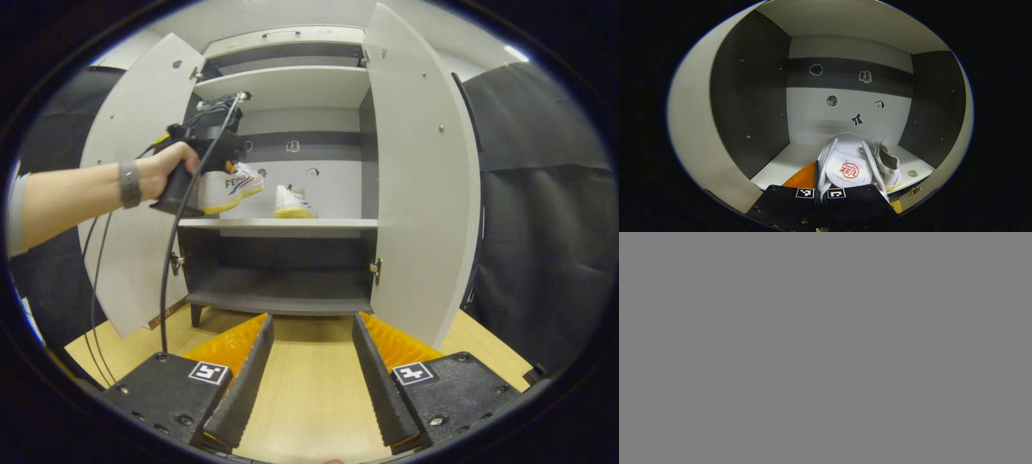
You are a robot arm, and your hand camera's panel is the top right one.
Measured from the camera, the point at 858,95 is 12.3 inches away.
Measured from the camera, the bare shelf at 786,160 is 10.0 inches away.
In this photo, of the point at 747,125 and the point at 765,119, the more distant one is the point at 765,119.
Behind the point at 825,69, at a greater camera distance, sits the point at 852,121, by 2.1 inches.
Seen from the camera, of the point at 757,79 and the point at 791,138 the further one is the point at 791,138.
The direct distance between the point at 791,138 and the bare shelf at 786,160 works out to 5.4 inches.
